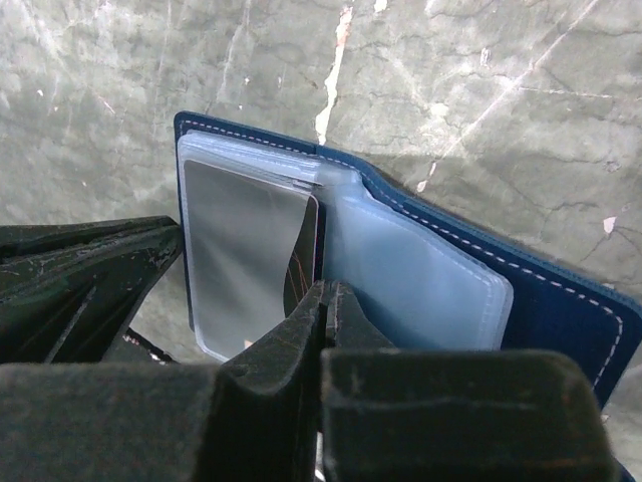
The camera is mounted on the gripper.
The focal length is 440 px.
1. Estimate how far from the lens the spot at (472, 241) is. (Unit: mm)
120
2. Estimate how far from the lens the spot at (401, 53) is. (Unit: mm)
115
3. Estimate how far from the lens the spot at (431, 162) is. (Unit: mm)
122
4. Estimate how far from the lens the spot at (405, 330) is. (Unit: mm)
138
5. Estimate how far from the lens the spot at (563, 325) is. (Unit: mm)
115
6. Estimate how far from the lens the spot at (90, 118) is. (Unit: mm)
197
